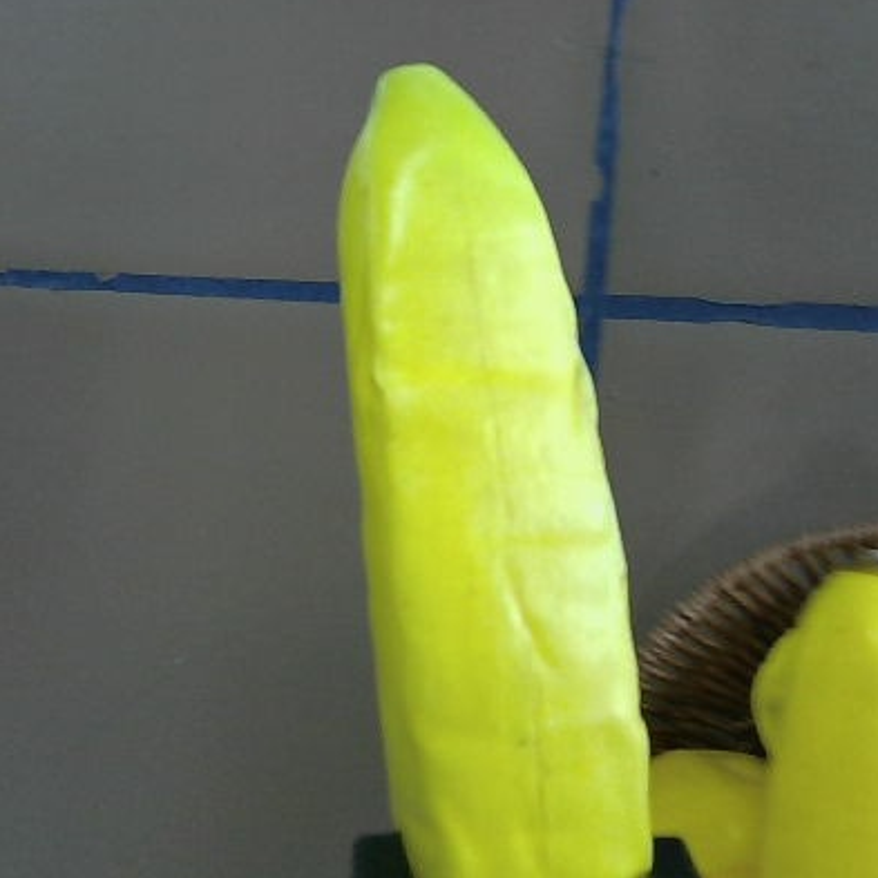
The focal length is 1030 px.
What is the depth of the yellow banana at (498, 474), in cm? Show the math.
Real size ≈ 3.1 cm
Edges: (363, 492), (601, 462)
Size in the image = √((601 − 363)² + (492 − 462)²) = 240 px
Distance = focal length × real size ÷ size in the image = 1030 × 3.1 ÷ 240 = 13.3 cm
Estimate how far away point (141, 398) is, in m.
0.52
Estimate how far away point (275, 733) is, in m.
0.46
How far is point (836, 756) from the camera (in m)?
0.27
